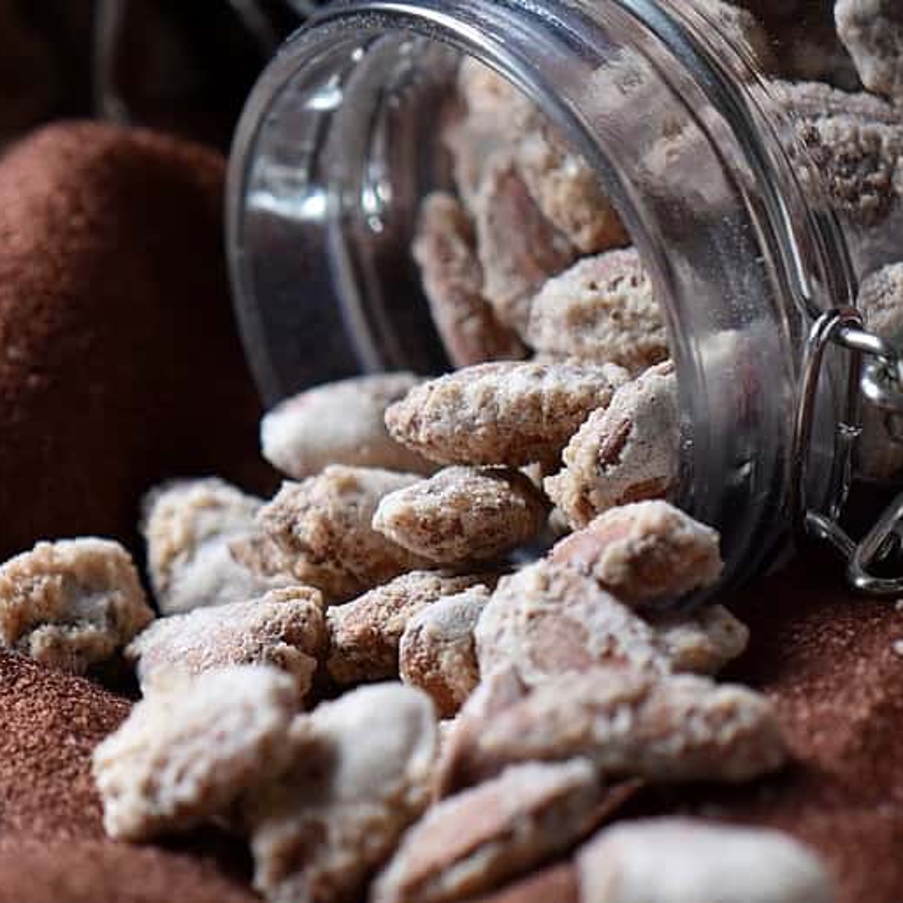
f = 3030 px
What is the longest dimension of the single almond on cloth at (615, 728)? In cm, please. Roughly 2.5 centimeters
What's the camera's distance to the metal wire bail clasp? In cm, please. Roughly 25.9 centimeters
